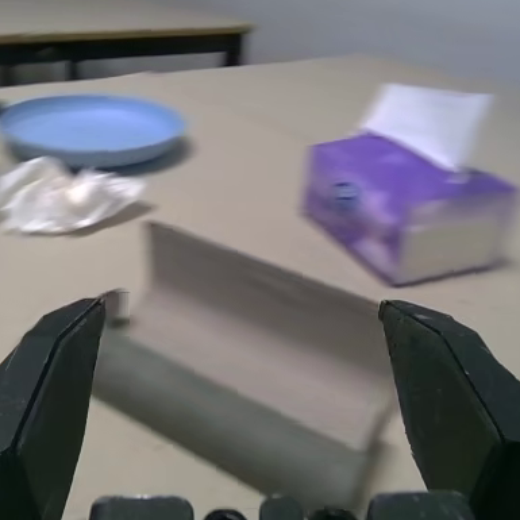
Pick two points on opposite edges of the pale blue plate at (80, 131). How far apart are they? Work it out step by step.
Actual span: about 17.8 cm
Edge pixels: (2, 131), (183, 131)
Apparent span = 183 - 2 = 181 px
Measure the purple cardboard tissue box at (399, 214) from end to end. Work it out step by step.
Actual span: about 14.6 cm
Edge pixels: (308, 183), (503, 250)
Apparent span = sqrt((503 - 308)^2 + (250 - 183)^2) = 206 px
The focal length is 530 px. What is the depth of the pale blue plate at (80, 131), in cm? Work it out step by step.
Depth = focal length * actual span / apparent span = 530 * 17.8 / 181 = 52.1 cm
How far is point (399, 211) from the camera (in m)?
0.334
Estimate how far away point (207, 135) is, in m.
0.599
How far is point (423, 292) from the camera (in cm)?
34.9
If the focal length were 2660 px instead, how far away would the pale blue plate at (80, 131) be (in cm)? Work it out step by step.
Depth = focal length * actual span / apparent span = 2660 * 17.8 / 181 = 261.6 cm
